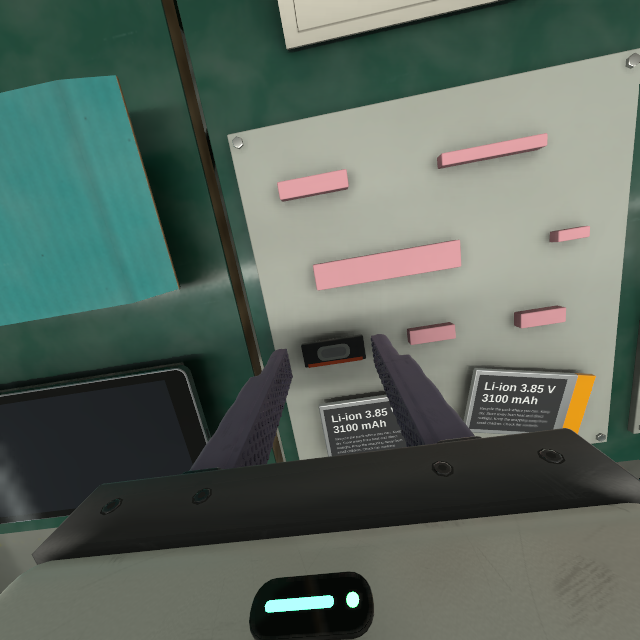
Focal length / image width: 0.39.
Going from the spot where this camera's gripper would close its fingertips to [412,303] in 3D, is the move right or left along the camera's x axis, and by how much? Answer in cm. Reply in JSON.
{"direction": "right", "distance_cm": 6.7}

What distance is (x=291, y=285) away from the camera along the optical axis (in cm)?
22.0

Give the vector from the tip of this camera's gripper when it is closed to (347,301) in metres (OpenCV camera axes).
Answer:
(0.014, -0.043, 0.016)

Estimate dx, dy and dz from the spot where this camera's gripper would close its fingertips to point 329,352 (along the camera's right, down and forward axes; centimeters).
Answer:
(-0.1, -0.2, 1.2)

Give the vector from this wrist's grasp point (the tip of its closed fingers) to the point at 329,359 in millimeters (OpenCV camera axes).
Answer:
(-1, 4, 13)

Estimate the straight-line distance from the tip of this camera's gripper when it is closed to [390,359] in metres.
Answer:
0.062

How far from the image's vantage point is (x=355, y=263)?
206mm

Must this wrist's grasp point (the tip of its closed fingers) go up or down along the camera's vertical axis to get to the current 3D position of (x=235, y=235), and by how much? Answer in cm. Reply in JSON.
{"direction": "up", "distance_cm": 9.5}

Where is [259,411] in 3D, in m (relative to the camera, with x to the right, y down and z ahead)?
(-0.028, 0.042, 0.125)

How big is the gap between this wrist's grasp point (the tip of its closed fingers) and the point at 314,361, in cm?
2.0

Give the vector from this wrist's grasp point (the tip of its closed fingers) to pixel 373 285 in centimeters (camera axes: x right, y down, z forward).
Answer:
(3.5, -5.5, 1.2)

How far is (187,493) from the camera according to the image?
0.069 meters

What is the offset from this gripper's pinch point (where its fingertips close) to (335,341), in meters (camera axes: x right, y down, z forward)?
(0.004, -0.011, 0.010)

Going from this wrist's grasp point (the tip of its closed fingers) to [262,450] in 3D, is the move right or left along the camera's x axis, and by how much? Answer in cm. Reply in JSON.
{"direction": "left", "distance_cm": 3.3}

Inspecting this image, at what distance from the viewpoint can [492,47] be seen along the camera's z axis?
184 millimetres

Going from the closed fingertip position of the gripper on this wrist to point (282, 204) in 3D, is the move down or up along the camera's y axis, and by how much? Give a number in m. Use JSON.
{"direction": "up", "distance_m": 0.114}

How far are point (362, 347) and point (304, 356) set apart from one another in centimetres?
4.7

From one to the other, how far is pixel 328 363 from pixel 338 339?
0.022m

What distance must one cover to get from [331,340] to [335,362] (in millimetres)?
19

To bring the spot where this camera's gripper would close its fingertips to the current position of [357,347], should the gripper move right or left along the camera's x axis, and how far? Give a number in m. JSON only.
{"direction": "right", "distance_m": 0.022}
